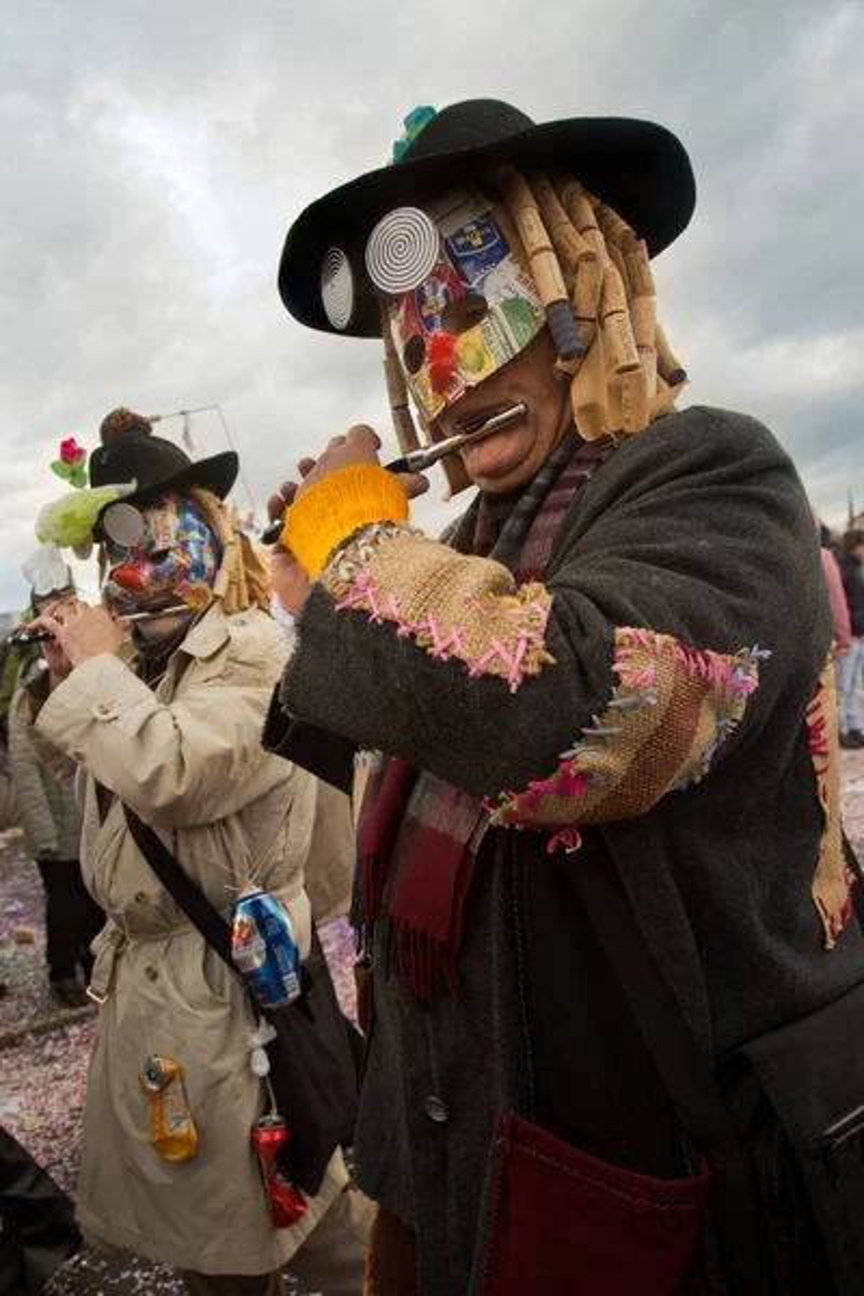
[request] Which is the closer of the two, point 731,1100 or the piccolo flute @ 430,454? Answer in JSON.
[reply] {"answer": "point 731,1100"}
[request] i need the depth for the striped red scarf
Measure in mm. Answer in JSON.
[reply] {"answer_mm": 894}
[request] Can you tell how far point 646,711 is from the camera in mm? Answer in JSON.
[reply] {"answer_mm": 696}
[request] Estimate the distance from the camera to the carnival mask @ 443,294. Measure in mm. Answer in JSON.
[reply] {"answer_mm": 957}
